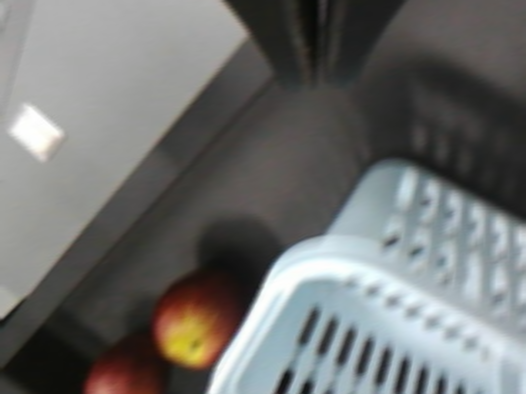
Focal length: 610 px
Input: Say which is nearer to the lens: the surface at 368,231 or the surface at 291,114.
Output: The surface at 368,231 is the nearer one.
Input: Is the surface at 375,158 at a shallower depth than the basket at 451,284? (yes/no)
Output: No
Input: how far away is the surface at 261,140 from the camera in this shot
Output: Approximately 43.7 cm.
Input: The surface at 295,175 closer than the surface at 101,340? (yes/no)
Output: Yes
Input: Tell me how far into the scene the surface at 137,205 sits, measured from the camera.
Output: It's about 42.5 cm away.
